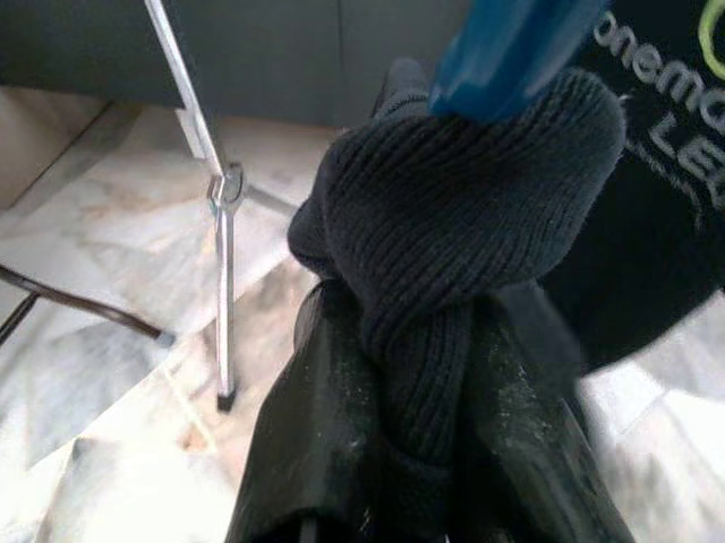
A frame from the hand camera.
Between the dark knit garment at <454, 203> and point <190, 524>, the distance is 77.0 cm.
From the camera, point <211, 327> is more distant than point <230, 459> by 12.8 cm.
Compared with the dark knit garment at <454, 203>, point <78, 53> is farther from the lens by 76.5 cm.
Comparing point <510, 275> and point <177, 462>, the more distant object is point <177, 462>.
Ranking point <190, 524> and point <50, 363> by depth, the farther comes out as point <50, 363>.
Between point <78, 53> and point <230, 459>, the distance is 76.4 cm.
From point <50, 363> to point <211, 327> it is 28.9 cm.
